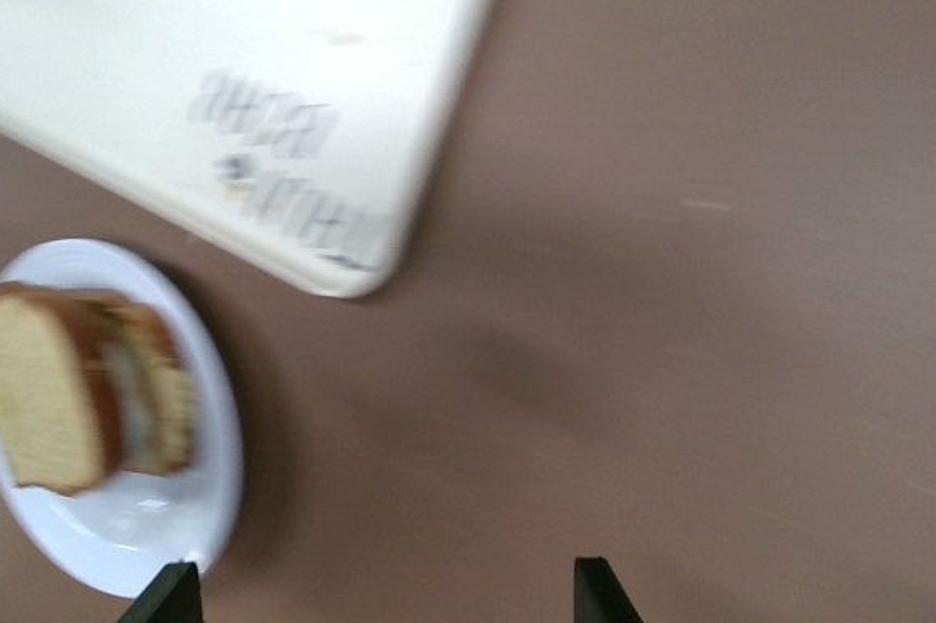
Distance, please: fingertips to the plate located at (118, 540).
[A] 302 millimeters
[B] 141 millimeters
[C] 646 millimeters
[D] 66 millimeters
A
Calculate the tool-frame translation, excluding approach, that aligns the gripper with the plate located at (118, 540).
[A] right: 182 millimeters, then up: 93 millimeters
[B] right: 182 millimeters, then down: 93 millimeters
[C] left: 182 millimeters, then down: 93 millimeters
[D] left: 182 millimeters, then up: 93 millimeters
C
